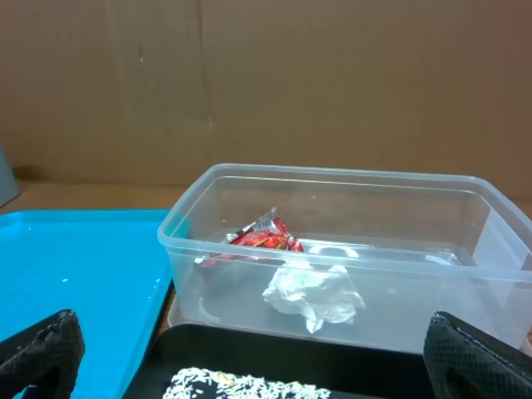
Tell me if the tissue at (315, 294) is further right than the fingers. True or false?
true
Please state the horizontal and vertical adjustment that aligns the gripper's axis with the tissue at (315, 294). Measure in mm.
You'd move 51 millimeters right and 124 millimeters down.
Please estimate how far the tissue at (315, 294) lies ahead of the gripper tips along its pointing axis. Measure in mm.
It's 165 millimeters.
